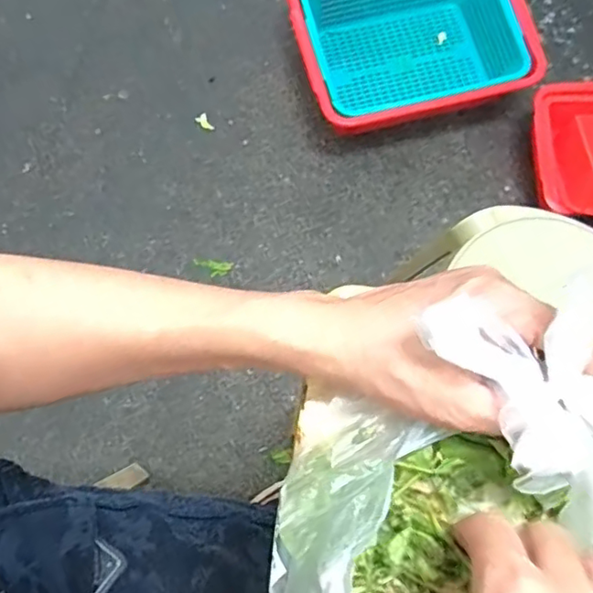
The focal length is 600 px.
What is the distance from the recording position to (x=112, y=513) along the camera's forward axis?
502 millimetres

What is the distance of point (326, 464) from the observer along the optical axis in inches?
12.53

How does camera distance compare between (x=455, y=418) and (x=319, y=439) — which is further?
(x=319, y=439)

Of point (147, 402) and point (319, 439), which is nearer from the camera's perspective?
point (319, 439)

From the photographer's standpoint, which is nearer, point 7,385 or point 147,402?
point 7,385

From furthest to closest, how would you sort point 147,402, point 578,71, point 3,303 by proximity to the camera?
1. point 578,71
2. point 147,402
3. point 3,303

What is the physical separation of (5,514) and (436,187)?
1.002 metres

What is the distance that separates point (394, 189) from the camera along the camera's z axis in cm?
120.9

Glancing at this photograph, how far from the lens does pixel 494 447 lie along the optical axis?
0.333 m

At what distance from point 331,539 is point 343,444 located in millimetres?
56

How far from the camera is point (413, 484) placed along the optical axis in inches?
12.96

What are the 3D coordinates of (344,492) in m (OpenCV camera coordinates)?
(0.024, 0.099, 0.300)

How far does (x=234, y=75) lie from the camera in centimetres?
123.7

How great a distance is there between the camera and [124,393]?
1.067 meters

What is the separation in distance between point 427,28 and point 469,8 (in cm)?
8.7

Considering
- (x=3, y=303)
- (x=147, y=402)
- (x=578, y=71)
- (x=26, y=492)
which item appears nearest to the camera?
(x=3, y=303)

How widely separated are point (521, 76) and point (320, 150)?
393mm

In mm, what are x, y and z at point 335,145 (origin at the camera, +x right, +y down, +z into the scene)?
(77, -302, 1193)

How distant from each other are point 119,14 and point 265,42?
0.315 metres

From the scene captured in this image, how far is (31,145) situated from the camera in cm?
117.1

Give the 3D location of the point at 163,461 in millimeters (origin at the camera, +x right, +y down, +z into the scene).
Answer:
(-237, 294, 1048)

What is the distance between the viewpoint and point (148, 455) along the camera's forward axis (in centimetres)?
104.7
